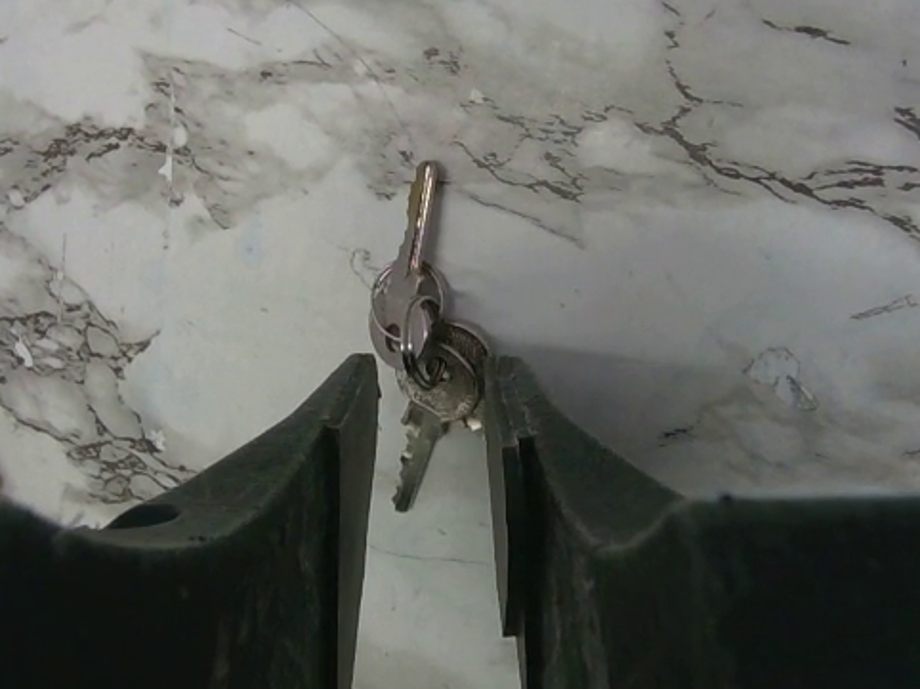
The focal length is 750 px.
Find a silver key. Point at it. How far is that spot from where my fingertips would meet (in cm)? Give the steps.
Where the fingertips would meet: pixel (431, 368), depth ≈ 14.9 cm
Silver key: pixel (409, 291), depth ≈ 15.9 cm
Ahead = object depth - fingertip depth = 15.9 - 14.9 = 1.0 cm
Right of the fingertips ≈ -0.5 cm
Down from the fingertips ≈ -1.5 cm
Total distance = √(ahead² + right² + down²) = √(1.0² + (-0.5)² + (-1.5)²) = 1.9 cm
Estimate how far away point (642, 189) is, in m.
0.138
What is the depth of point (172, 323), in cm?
19.6
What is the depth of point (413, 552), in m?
0.177
